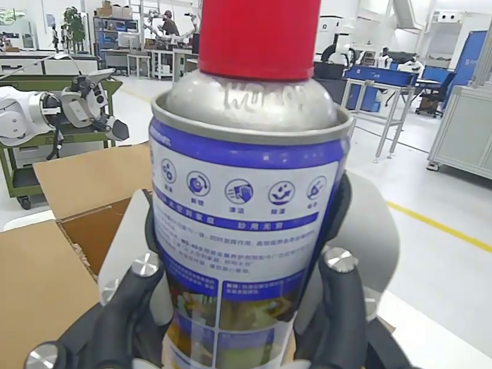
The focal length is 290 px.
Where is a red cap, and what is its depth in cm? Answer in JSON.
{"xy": [260, 12], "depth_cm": 7.0}
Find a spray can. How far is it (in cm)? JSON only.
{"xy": [249, 142], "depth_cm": 7.0}
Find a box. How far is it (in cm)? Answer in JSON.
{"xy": [30, 277], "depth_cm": 33.1}
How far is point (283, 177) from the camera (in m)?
0.075
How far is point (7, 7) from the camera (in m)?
5.525
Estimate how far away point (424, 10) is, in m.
5.320
